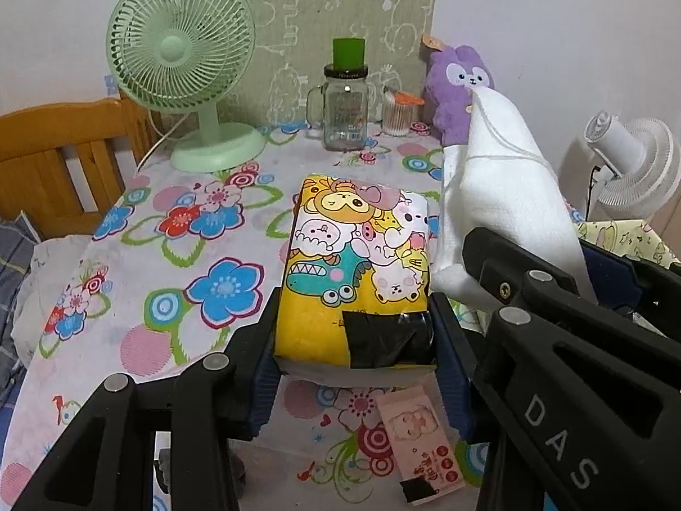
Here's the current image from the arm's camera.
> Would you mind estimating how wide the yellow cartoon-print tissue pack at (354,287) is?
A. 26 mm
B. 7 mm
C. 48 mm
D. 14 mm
C. 48 mm
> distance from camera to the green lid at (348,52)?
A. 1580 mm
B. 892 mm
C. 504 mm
C. 504 mm
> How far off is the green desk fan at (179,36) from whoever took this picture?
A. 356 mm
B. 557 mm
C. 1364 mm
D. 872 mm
A. 356 mm
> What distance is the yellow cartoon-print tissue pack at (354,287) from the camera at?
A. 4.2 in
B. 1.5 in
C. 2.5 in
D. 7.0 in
A. 4.2 in
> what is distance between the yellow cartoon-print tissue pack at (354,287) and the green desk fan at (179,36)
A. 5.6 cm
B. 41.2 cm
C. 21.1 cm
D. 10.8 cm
B. 41.2 cm
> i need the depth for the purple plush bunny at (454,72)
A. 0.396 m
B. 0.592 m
B. 0.592 m
